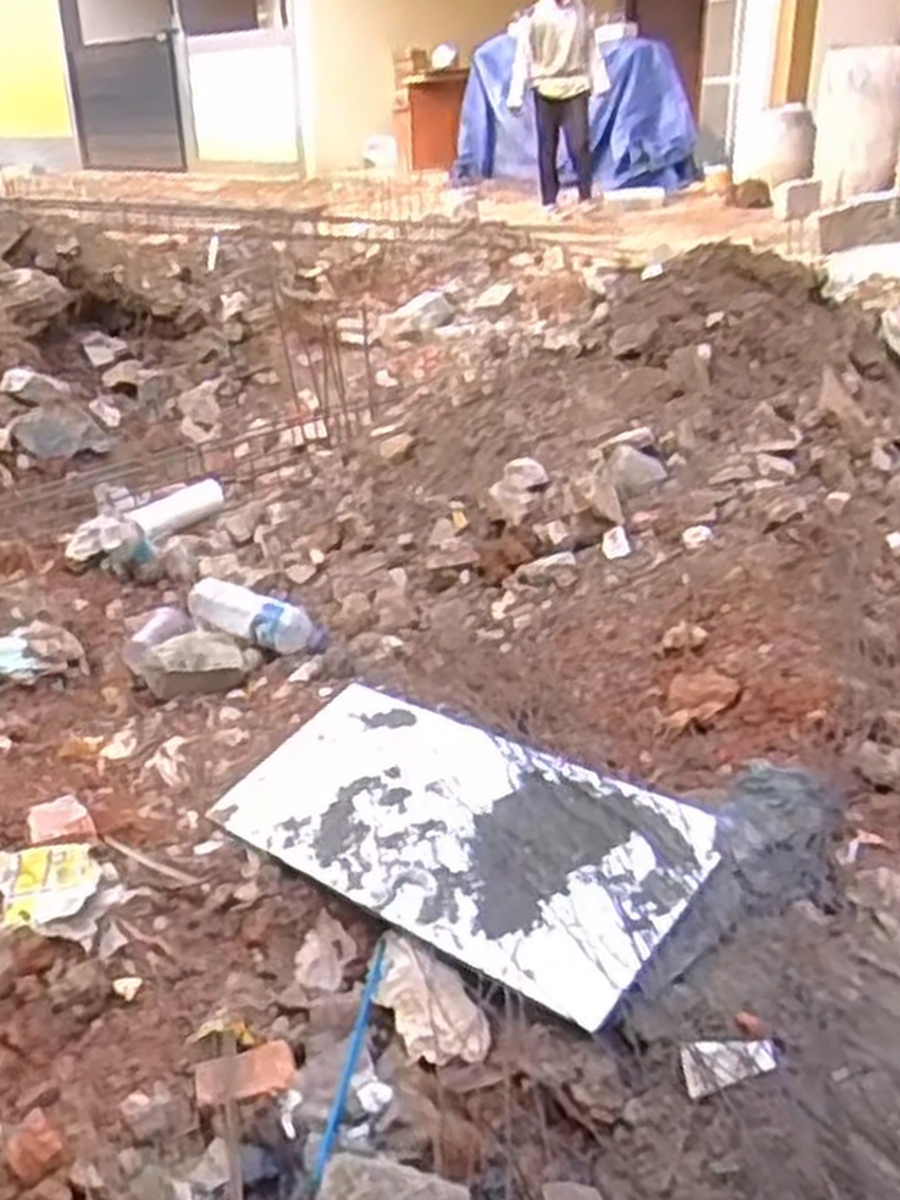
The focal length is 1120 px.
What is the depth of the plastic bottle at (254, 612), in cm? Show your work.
Opposite edges: (188, 593), (320, 643)
Actual size ≈ 20.5 cm
Size in pixels = sqrt((320 - 188)^2 + (643 - 593)^2) = 141 px
Distance = focal length * actual size / size in pixels = 1120 * 20.5 / 141 = 162.8 cm
